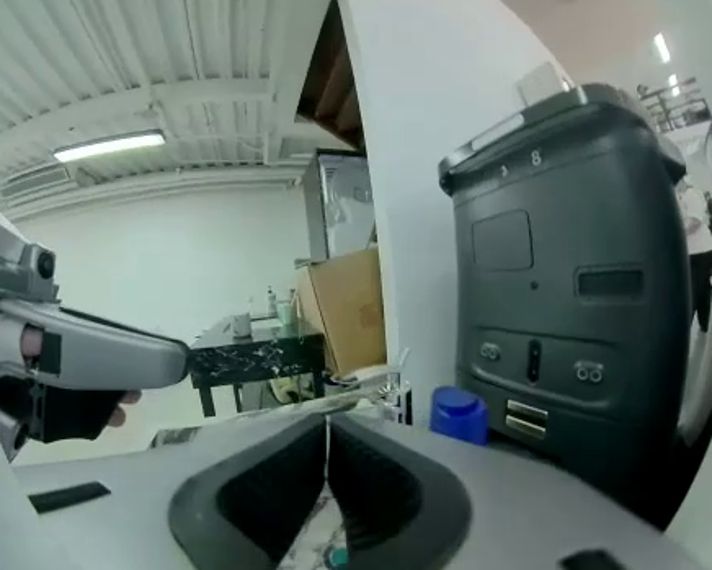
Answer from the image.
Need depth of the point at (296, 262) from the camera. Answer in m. around 3.341 meters
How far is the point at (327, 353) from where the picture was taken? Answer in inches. around 35.8 inches
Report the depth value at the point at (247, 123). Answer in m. around 2.307 meters
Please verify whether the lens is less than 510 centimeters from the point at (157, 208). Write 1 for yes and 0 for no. 1
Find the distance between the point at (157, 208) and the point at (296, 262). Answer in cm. around 210.6 centimeters
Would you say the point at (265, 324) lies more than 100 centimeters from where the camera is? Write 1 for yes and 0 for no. 1
